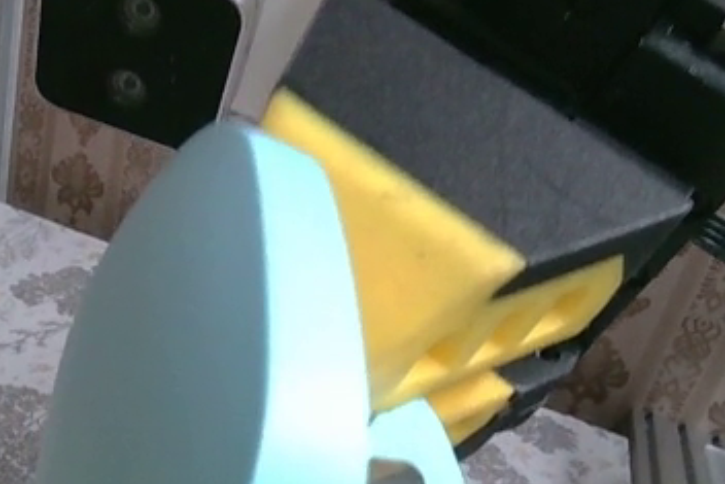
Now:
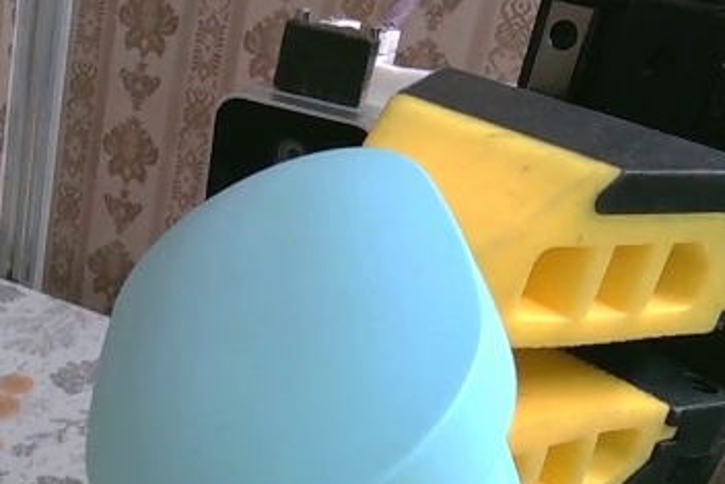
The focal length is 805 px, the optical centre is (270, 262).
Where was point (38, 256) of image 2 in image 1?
[2, 165]
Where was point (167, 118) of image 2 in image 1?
hidden
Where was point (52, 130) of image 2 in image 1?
[14, 38]
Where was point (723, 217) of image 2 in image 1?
moved
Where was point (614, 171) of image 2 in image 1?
moved
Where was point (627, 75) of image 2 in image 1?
moved
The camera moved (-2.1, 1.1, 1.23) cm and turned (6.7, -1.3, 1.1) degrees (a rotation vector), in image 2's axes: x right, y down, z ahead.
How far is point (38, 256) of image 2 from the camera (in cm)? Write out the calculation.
Match in image 1: (2, 165)
Lens distortion: small
Without the rotation = (2, 165) rotated by (-6.7, 1.3, -1.1) degrees = (23, 265)
Shift in x = 23 − 38 = -15 px
Pixels from centre = 23 − 270 = -247 px
Depth = (focal length × move right − pixels from centre × move ahead) / shift = (805 × (-2.1) − (-247) × 1.23) / (-15) = (-1690.5 − (-303.81)) / (-15) = -1386.69 / (-15) = 92.4 cm
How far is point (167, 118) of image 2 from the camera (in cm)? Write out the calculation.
Match in image 1: hidden, so can't triangulate
Depth ≈ 82.1 cm
